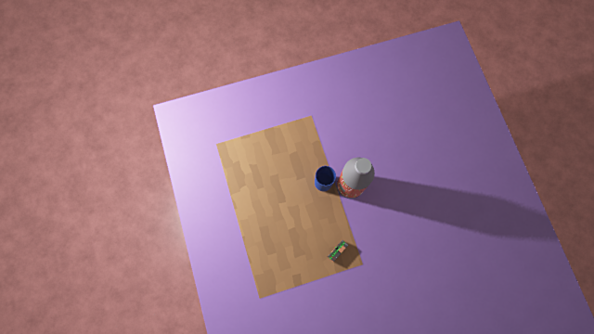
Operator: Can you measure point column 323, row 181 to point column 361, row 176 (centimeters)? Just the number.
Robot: 17.7
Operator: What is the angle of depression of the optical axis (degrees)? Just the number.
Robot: 76
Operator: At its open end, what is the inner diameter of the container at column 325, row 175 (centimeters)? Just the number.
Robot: 4.4
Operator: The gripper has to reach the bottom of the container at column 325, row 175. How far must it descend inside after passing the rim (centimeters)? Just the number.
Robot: 7.1
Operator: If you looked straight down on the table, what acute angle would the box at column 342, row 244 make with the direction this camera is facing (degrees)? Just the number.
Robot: 42
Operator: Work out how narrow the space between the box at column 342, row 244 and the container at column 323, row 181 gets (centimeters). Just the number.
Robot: 12.1
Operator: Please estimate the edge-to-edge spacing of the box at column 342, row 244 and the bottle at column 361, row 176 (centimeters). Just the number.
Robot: 10.0
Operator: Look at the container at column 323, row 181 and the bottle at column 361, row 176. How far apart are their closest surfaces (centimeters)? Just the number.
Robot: 1.0
